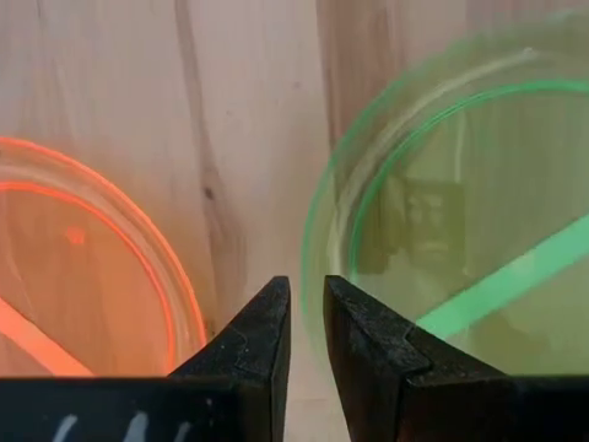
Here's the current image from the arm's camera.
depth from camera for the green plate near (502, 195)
14.6 cm.

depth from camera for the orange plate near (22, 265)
15.2 cm.

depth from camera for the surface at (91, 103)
14.2 cm.

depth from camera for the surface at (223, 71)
14.0 cm.

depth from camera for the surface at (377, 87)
14.0 cm.

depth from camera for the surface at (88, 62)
13.9 cm.

